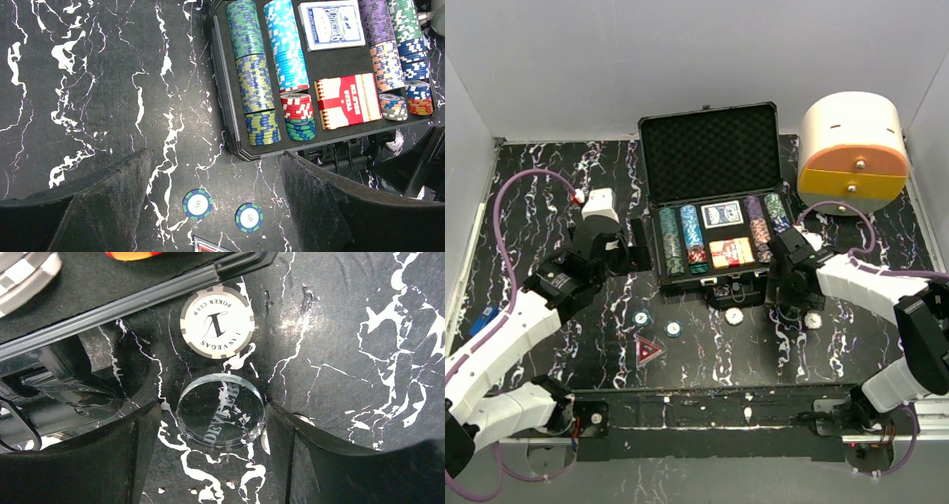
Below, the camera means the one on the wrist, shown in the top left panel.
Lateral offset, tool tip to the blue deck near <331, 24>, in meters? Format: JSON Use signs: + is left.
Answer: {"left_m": -0.156}
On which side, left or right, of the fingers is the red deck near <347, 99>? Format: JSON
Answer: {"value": "right"}
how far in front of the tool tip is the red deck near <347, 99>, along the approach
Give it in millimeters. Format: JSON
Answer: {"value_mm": 138}
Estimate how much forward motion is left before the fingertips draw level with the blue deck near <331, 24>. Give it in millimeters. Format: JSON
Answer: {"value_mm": 221}
